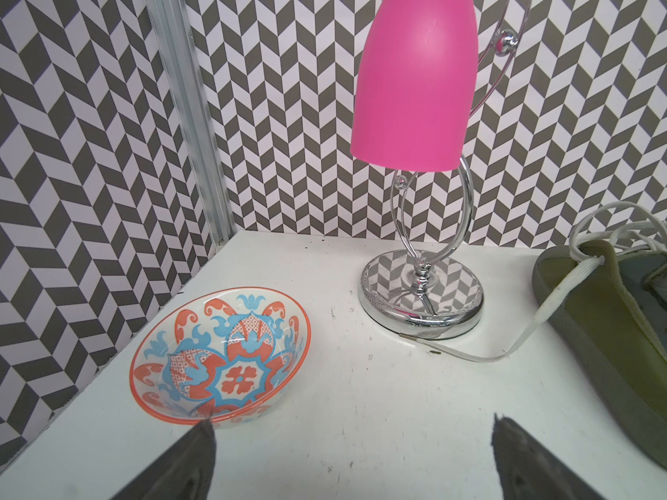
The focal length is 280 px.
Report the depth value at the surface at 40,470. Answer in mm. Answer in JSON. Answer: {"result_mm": 190}
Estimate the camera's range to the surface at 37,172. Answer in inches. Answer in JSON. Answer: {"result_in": 9.8}
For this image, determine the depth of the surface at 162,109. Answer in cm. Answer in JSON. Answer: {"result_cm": 39.2}
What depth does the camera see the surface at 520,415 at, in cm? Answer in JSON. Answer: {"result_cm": 22.0}
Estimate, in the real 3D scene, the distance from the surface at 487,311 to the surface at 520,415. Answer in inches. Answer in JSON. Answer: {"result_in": 4.7}
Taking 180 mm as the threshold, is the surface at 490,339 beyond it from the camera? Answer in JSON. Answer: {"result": true}
